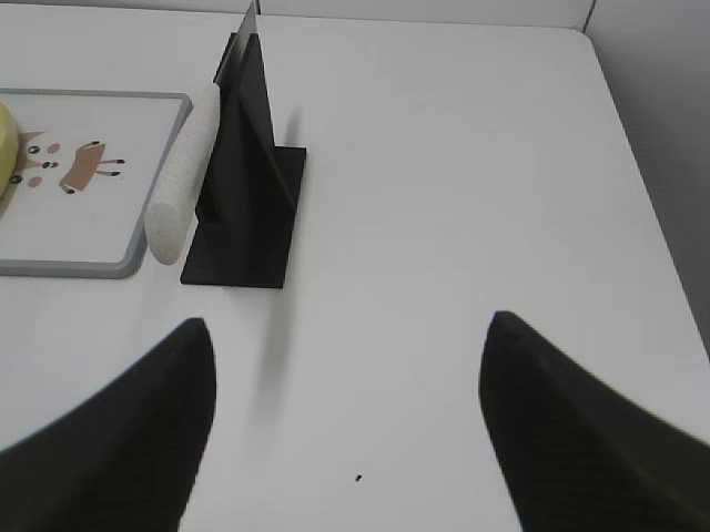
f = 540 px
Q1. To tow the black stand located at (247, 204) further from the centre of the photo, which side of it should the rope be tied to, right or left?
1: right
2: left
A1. 2: left

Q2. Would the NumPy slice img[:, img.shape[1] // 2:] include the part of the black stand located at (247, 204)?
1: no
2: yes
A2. 1: no

